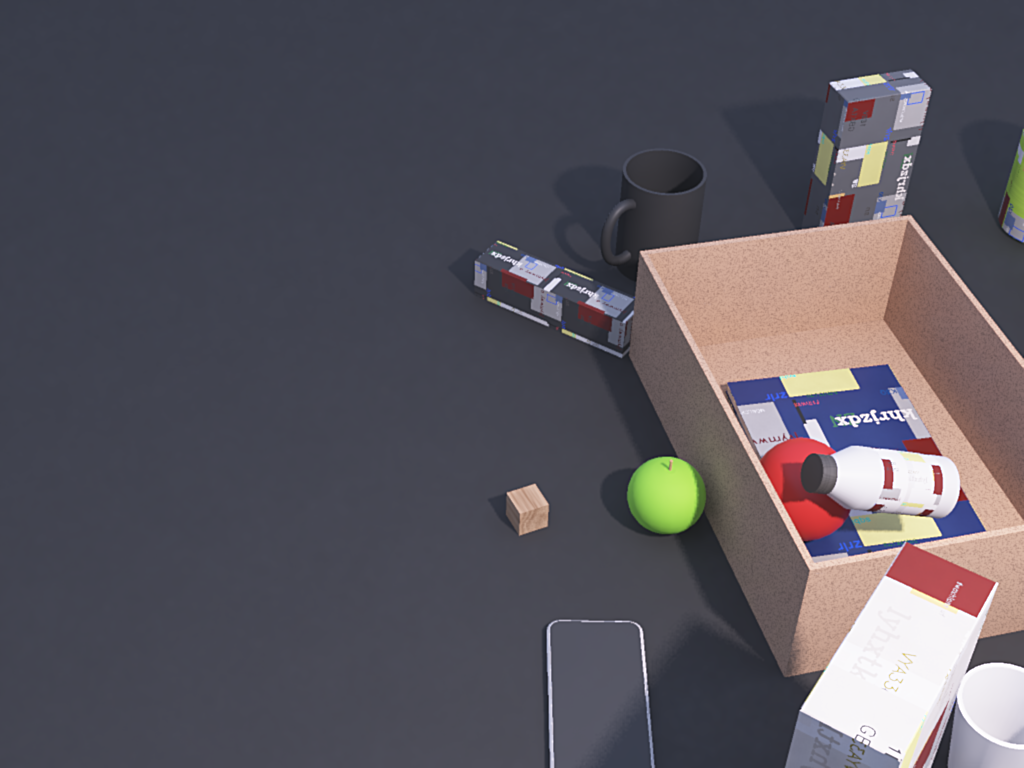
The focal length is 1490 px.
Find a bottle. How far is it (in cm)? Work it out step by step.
Position in the image: (884, 481)
Edges: (801, 471), (958, 489)
Size in the image = √((958 - 801)² + (489 - 471)²) = 158 px
Physical size ≈ 12.3 cm
Depth = focal length × physical size / size in the image = 1490 × 12.3 / 158 = 116.0 cm
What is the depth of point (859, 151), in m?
1.44
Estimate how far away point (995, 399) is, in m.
1.25
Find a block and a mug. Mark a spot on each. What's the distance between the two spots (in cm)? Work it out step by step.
Block: pixel (527, 509), depth ≈ 120.3 cm
Mug: pixel (654, 210), depth ≈ 141.2 cm
Offset across the image ≈ 29.2 cm
Depth offset = 141.2 - 120.3 = 20.9 cm
Distance = √(offset across the image² + depth offset²) = √(29.2² + 20.9²) = 35.9 cm
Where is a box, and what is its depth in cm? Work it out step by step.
Position in the image: (866, 149)
Edges: (818, 142), (913, 160)
Size in the image = √((913 - 818)² + (160 - 142)²) = 97 px
Physical size ≈ 9.9 cm
Depth = focal length × physical size / size in the image = 1490 × 9.9 / 97 = 152.1 cm
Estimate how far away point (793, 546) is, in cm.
106.0
